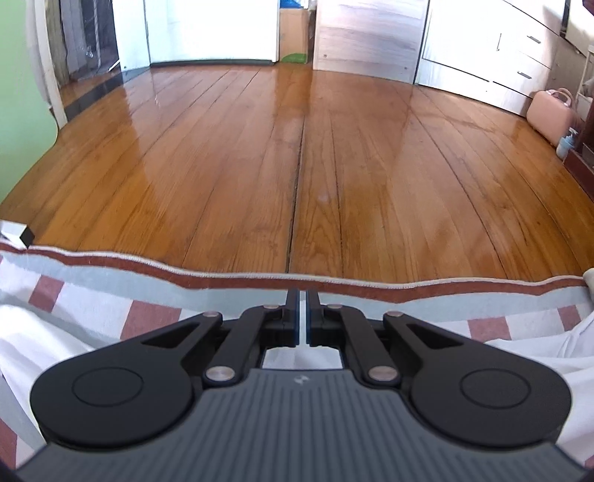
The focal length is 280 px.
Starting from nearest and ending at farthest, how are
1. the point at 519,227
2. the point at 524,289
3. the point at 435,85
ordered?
the point at 524,289 < the point at 519,227 < the point at 435,85

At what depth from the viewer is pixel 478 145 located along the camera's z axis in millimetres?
680

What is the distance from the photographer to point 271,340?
93 millimetres

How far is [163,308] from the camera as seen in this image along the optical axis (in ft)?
1.015

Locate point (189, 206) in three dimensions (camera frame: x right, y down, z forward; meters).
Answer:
(-0.193, -0.046, 0.440)

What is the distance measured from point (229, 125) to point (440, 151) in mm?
529

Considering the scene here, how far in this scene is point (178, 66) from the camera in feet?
3.594

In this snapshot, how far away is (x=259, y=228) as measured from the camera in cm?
41.5

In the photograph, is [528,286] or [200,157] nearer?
[528,286]

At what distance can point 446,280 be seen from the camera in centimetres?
36.2

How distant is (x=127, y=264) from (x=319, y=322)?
1.201 ft

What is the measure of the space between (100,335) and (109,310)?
1.58 inches

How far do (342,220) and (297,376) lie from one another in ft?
1.263

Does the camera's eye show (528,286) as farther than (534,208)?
No

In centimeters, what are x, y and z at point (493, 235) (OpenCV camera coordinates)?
(35.3, 0.4, 43.2)

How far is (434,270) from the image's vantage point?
378 mm

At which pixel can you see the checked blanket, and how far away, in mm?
(148, 315), 301 mm

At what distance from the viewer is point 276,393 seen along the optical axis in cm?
5.5
